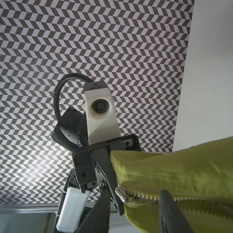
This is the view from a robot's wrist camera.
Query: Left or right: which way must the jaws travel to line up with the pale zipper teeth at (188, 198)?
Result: Right, I think.
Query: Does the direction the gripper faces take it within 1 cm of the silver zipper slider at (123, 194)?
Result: no
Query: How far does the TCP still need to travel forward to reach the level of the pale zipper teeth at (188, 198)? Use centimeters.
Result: Close to 1.2 cm.
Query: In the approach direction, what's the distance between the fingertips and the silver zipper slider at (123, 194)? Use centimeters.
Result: Roughly 2.0 cm.
